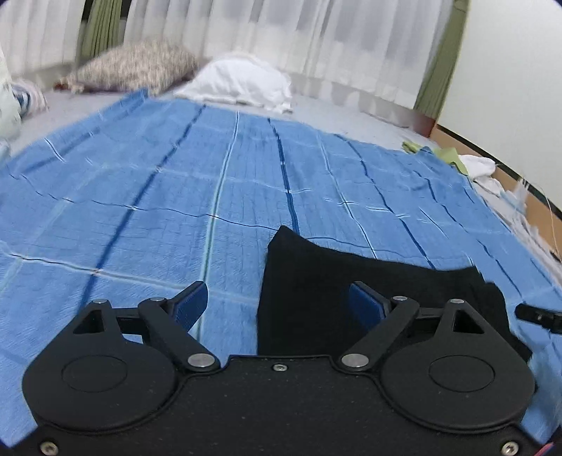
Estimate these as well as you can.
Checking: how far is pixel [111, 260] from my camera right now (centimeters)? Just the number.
21.3
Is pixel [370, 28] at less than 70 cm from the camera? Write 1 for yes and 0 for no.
0
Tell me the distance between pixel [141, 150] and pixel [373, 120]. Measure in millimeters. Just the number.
1313
